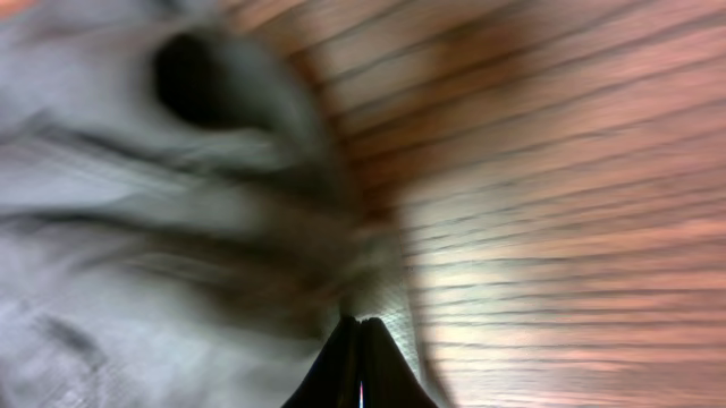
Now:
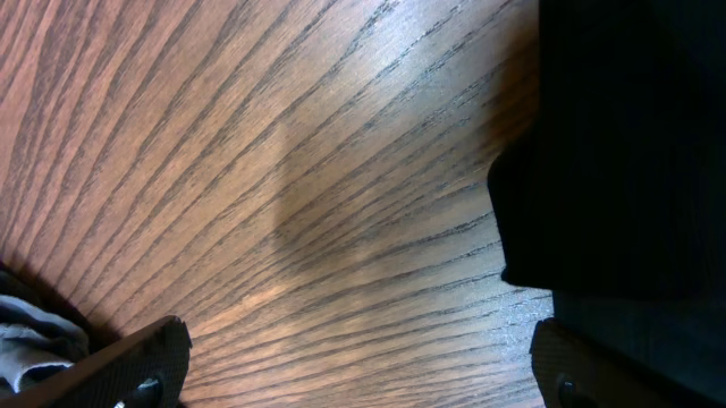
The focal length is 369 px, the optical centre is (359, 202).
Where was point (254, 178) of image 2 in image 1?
out of view
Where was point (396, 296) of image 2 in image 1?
out of view
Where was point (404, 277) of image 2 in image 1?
out of view
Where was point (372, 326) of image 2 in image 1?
out of view
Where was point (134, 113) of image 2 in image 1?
out of view
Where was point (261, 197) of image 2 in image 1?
out of view
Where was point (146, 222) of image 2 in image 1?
[595, 54]
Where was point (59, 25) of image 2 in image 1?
out of view
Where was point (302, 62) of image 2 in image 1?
out of view
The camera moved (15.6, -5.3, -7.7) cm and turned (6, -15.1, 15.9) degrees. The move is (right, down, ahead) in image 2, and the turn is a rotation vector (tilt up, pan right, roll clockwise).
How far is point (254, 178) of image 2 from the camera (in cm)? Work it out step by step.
Match in image 1: out of view, so can't triangulate
Depth ≈ 12.6 cm
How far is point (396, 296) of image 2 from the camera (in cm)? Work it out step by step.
Match in image 1: out of view, so can't triangulate
Depth ≈ 12.9 cm
